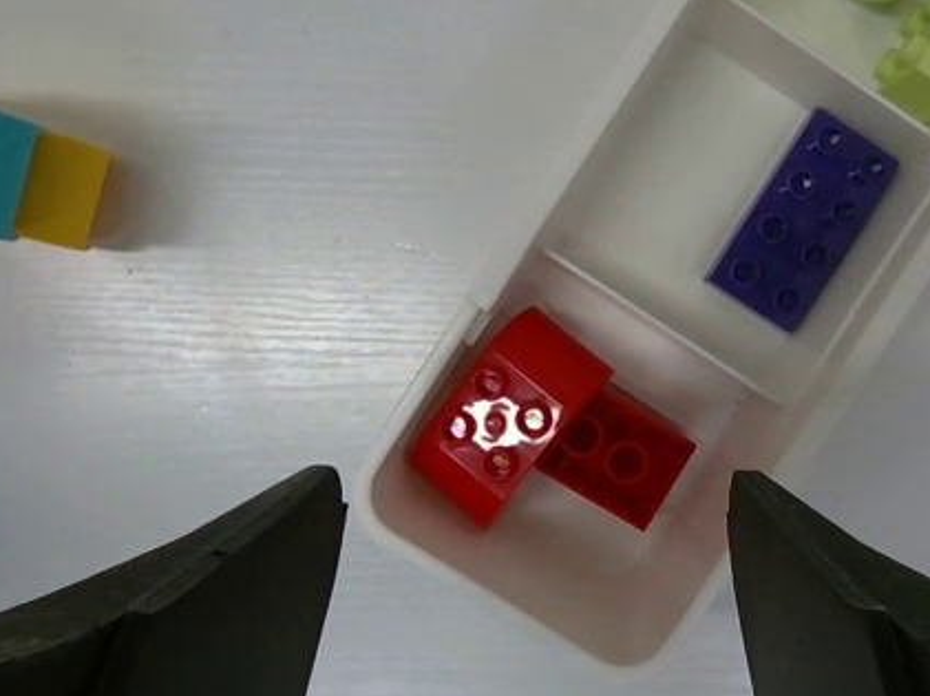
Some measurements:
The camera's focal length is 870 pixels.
Operator: A gripper heading camera-left to come level with the purple brick @ [833, 180] halts here. Which error is this, overshot or stopped short?
Robot: Overshot
Operator: Because of the purple brick @ [833, 180], which side of the frame is the risky lane, right or left?
Robot: Right
